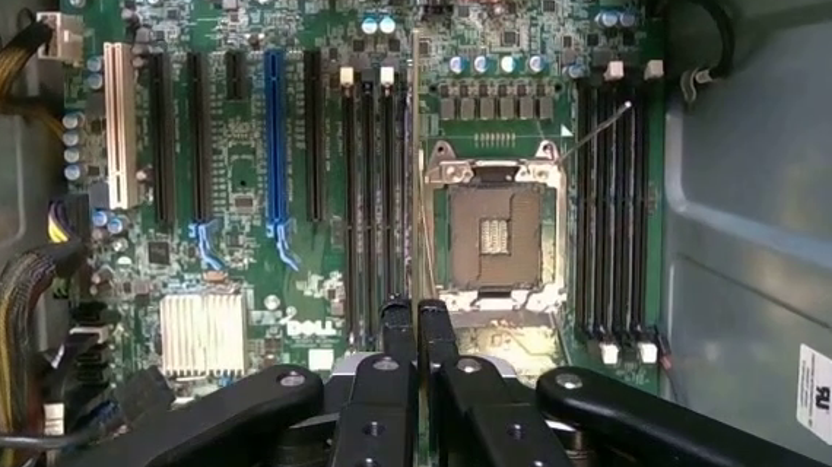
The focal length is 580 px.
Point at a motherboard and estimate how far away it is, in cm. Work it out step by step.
Location: (301, 148)
Edges: (64, 165), (661, 155)
Span in the image = sqrt((661 - 64)^2 + (165 - 155)^2) = 597 px
True span: about 31.8 cm
Depth = focal length * true span / span in the image = 580 * 31.8 / 597 = 30.9 cm
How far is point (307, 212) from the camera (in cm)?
30.8
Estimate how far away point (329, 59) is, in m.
0.306
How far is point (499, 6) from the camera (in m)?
0.293
